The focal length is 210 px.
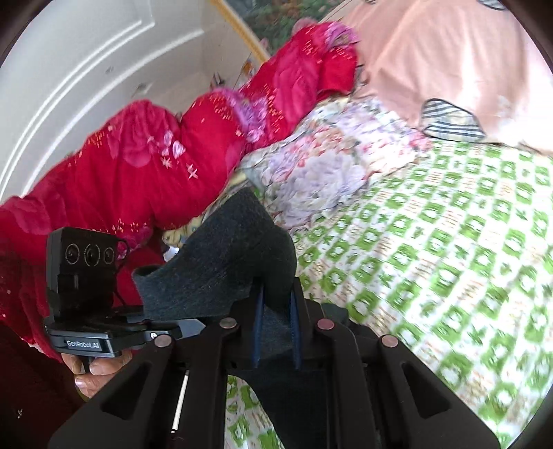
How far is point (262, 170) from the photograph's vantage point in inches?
19.65

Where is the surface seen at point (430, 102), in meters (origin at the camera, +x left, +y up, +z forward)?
(-0.342, 0.272, 0.307)

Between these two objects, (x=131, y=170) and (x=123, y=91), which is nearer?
(x=131, y=170)

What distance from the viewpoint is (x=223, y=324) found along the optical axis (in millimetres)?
78

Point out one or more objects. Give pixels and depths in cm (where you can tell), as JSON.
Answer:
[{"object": "sheet", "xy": [449, 259], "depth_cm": 21.3}, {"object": "pants", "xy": [235, 256]}, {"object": "red quilt", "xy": [145, 166], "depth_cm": 37.7}]

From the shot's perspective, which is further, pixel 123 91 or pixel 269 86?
pixel 123 91

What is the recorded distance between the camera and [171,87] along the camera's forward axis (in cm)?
210.8

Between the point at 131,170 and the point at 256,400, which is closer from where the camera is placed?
the point at 256,400

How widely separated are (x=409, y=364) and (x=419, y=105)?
53.2 cm

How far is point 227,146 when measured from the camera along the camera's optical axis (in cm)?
40.5

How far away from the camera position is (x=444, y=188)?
0.29 metres

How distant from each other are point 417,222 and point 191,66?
3.00m

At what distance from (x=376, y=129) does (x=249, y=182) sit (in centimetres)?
36.5

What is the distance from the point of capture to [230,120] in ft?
1.38

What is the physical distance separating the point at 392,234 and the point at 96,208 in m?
0.56

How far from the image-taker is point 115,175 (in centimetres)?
35.0

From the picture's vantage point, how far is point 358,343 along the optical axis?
0.07m

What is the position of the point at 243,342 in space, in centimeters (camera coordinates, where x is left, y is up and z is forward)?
(1.2, -4.4, 7.1)
